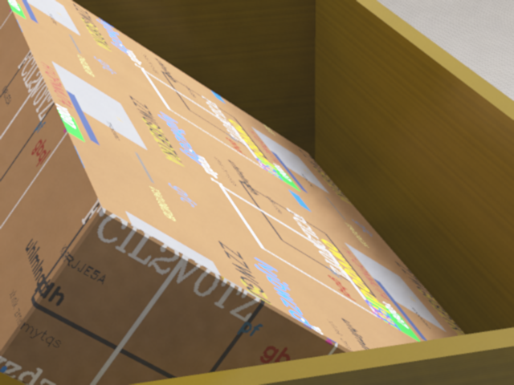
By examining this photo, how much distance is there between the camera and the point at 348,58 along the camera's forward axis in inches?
27.53

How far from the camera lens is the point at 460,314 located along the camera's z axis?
596 millimetres

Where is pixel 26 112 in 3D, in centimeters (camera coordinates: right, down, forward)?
(-7.1, -2.5, 44.8)

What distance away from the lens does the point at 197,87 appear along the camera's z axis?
0.662 m

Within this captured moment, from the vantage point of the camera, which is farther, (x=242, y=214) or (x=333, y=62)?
(x=333, y=62)

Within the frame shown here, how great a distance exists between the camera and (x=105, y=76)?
0.529m

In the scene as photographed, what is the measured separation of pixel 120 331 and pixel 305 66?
0.399 m

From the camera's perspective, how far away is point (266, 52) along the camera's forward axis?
2.438ft

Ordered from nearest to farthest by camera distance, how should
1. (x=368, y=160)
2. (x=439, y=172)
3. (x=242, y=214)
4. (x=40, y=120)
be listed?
(x=40, y=120)
(x=242, y=214)
(x=439, y=172)
(x=368, y=160)

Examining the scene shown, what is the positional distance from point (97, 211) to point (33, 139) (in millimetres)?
78

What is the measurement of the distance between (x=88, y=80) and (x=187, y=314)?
14.9 centimetres

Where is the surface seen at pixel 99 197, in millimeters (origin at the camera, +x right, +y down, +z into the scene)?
(-40, 1, 364)

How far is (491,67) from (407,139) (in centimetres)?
294.2

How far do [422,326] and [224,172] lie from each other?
8.8 centimetres

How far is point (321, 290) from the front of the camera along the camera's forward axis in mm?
438

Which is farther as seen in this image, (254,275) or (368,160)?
(368,160)

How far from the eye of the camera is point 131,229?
14.20 inches

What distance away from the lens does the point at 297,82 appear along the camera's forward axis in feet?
2.474

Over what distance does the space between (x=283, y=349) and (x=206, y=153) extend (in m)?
0.150

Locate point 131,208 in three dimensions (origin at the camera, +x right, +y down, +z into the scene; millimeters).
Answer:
(-33, 4, 376)

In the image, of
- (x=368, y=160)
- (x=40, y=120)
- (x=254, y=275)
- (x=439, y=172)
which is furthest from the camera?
(x=368, y=160)

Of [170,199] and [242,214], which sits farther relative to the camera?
[242,214]

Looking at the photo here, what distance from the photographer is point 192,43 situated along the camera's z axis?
0.730 metres
